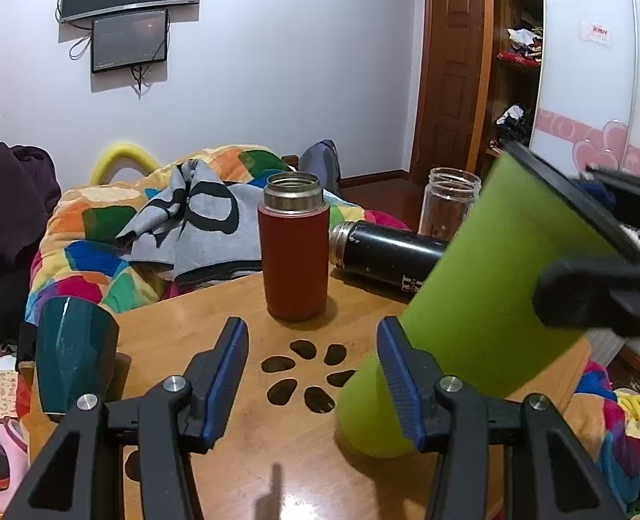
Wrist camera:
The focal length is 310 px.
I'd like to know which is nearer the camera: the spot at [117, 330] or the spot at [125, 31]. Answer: The spot at [117, 330] sits closer.
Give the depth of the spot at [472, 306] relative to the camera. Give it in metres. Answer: Close to 0.086 m.
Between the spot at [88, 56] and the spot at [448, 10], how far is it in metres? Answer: Somewhere around 2.418 m.
